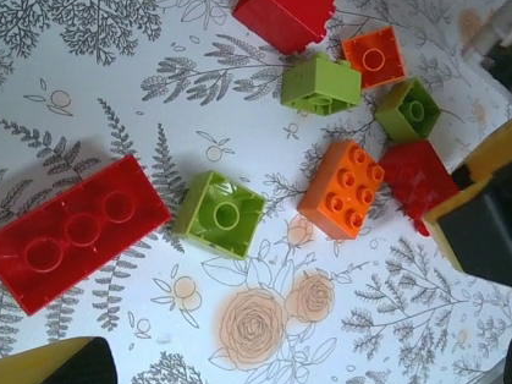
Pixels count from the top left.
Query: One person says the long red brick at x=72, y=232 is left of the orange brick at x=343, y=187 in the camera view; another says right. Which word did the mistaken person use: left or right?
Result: right
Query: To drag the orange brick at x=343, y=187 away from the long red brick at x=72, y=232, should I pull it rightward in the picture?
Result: yes
